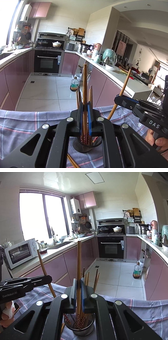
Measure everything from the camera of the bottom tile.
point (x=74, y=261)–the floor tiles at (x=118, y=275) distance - 3.3 ft
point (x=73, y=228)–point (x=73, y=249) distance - 3.7 ft
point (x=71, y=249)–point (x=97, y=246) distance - 3.9 ft
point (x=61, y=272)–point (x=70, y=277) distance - 0.8 ft
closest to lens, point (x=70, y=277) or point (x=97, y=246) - Point (x=70, y=277)
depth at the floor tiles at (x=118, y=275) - 5.2 ft
